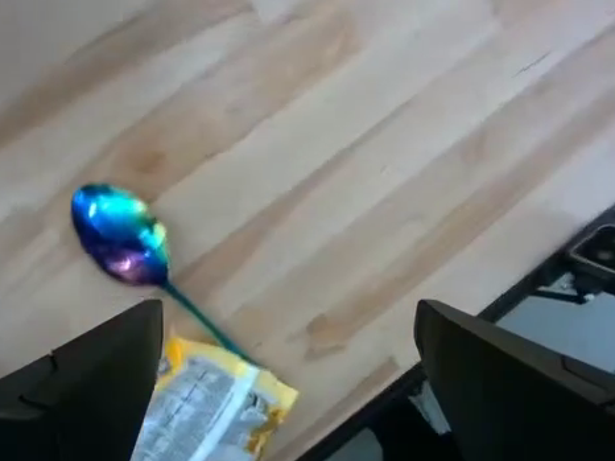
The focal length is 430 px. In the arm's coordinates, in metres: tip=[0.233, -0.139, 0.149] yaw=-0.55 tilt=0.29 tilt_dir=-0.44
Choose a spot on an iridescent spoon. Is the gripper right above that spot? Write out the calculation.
Iridescent spoon: at (124, 245)
Going straight down, the gripper lands at: (193, 193)
Gap right in the image ≈ -0.042 m
Gap up in the image ≈ -0.023 m
Image right, in the arm's axes = (cos(yaw), sin(yaw)) = (cos(-0.55), sin(-0.55)) = (0.853, -0.523)
Image up, in the arm's axes = (-sin(yaw), cos(yaw)) = (0.523, 0.853)
Move = gap right * image right + gap up * image up = -0.042 * (0.853, -0.523) + (-0.023) * (0.523, 0.853) = (-0.048, 0.002) m
New position = tip + move = (0.233, -0.139) + (-0.048, 0.002) = (0.185, -0.137) m
Distance to move = sqrt((-0.048)^2 + 0.002^2) = 0.048 m
Lined up (within 0.02 m)? 0.048 >= 0.02, so no
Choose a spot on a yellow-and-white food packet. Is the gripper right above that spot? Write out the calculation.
Yellow-and-white food packet: at (203, 410)
Going straight down, the gripper lands at: (193, 193)
Gap right in the image ≈ -0.006 m (measured parallel to the ground, though from here the point appears right of the landing spot)
Gap up in the image ≈ -0.128 m
Image right, in the arm's axes = (cos(yaw), sin(yaw)) = (cos(-0.55), sin(-0.55)) = (0.853, -0.523)
Image up, in the arm's axes = (-sin(yaw), cos(yaw)) = (0.523, 0.853)
Move = gap right * image right + gap up * image up = -0.006 * (0.853, -0.523) + (-0.128) * (0.523, 0.853) = (-0.072, -0.106) m
New position = tip + move = (0.233, -0.139) + (-0.072, -0.106) = (0.161, -0.245) m
Distance to move = sqrt((-0.072)^2 + (-0.106)^2) = 0.128 m
Lined up (within 0.02 m)? 0.128 >= 0.02, so no
